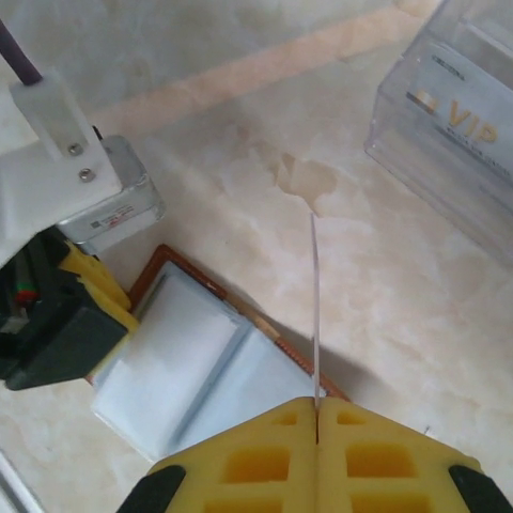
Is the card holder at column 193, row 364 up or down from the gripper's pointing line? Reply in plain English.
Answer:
For pointing at the card holder at column 193, row 364, the required vertical shift in the gripper frame is down.
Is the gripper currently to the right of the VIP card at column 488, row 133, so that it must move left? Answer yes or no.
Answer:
No
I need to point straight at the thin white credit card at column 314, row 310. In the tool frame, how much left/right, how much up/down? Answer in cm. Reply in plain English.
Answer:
Move the gripper 0.1 cm to the left and 5.9 cm down.
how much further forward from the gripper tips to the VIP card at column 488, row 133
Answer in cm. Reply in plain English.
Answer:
Roughly 13.1 cm ahead of the tips.
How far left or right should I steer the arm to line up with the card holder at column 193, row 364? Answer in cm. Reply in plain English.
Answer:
It's 7.2 cm to the left.
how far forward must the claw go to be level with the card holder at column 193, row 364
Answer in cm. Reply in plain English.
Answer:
Approximately 12.7 cm.
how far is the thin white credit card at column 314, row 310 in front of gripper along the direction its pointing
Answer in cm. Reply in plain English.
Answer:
Around 13.8 cm forward.
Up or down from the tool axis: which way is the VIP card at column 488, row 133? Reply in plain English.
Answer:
In the gripper's own frame, pointing straight at the VIP card at column 488, row 133 requires the gripper to move up.
